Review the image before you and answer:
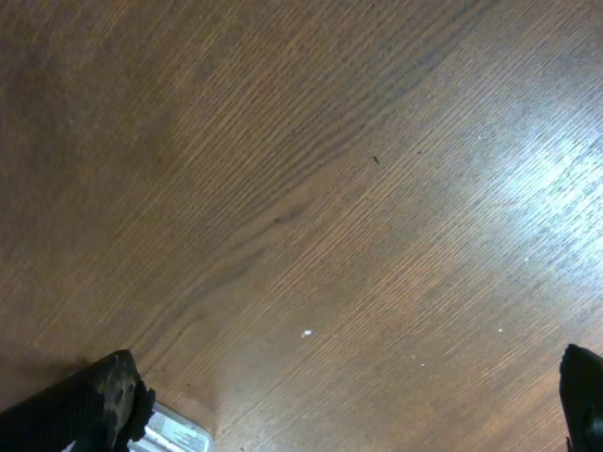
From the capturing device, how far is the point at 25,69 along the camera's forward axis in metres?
0.220

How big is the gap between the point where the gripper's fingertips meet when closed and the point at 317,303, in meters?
0.173

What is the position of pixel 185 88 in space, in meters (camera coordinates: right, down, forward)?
(-0.061, -0.073, 0.222)

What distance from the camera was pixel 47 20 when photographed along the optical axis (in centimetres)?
21.2

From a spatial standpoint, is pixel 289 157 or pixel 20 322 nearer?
pixel 289 157

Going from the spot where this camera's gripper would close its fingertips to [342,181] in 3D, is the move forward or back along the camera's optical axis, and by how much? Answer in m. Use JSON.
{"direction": "forward", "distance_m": 0.144}

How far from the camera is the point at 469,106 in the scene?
222 millimetres

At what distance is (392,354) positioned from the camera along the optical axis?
281mm

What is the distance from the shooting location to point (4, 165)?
0.238 m

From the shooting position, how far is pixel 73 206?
9.66 inches

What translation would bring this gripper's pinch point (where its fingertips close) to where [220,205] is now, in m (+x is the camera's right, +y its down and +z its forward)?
(-0.054, -0.047, 0.149)

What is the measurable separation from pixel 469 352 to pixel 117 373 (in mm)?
254

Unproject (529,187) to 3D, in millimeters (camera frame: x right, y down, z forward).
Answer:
(140, -23, 238)

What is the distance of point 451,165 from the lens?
23.4 centimetres

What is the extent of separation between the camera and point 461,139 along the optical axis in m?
0.229

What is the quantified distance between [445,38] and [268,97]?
0.100 m

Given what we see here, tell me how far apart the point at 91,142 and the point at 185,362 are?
0.498 feet

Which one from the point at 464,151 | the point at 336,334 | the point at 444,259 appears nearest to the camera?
the point at 464,151

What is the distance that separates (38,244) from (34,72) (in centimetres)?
9.8

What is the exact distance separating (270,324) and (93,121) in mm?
159

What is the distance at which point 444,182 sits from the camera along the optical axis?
238 millimetres

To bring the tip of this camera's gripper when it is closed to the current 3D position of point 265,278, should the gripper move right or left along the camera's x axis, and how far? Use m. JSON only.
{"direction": "left", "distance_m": 0.029}

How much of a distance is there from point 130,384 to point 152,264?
17.3 centimetres

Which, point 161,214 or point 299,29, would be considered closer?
point 299,29

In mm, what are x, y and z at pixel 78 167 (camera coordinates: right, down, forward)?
(-124, -33, 237)

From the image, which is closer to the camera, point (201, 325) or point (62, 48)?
point (62, 48)

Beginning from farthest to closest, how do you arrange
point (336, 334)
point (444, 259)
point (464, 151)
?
point (336, 334) → point (444, 259) → point (464, 151)
